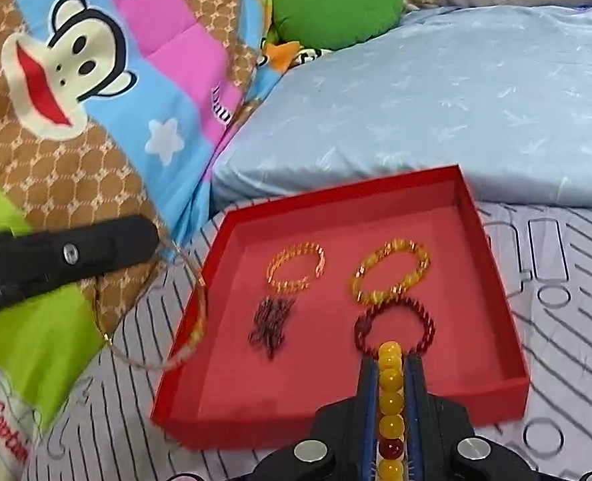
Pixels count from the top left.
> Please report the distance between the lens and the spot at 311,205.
0.412 metres.
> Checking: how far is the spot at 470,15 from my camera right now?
0.862 metres.
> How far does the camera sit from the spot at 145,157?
0.484 metres.
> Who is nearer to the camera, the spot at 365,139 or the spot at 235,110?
The spot at 365,139.
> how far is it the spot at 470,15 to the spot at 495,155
0.716 metres.
